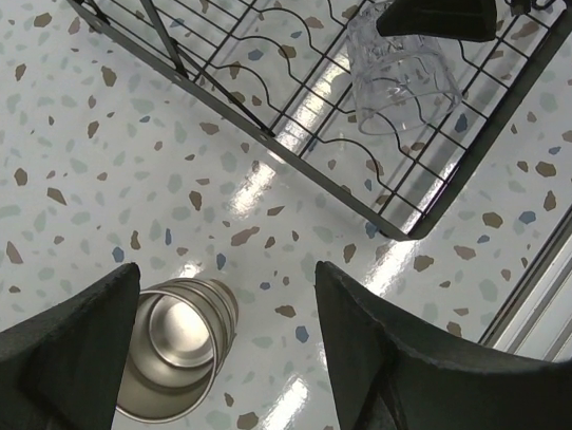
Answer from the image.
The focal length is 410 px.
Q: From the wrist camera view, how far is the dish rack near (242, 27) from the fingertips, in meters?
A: roughly 0.345 m
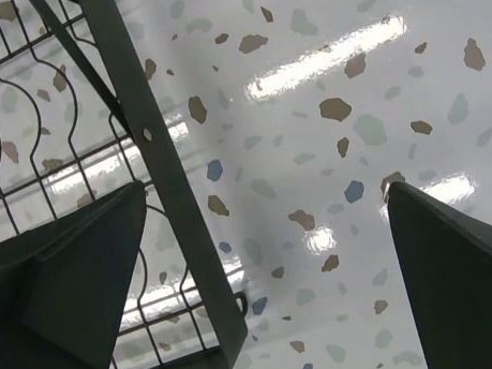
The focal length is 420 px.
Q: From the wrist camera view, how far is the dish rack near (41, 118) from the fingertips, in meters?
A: roughly 0.255 m
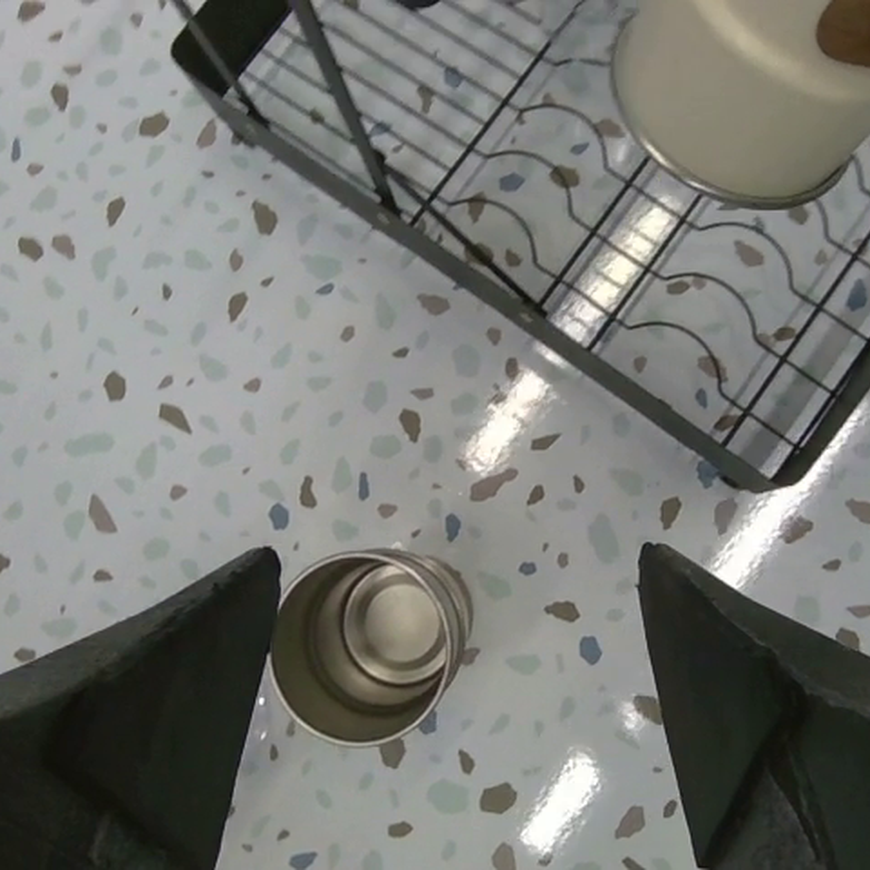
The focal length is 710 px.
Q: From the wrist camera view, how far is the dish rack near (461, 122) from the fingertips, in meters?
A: roughly 0.367 m
